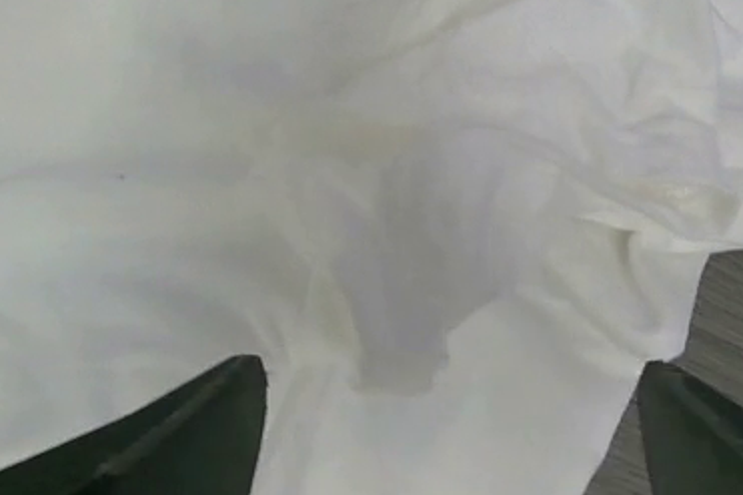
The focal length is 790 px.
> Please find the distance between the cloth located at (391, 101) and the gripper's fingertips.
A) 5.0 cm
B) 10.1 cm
B
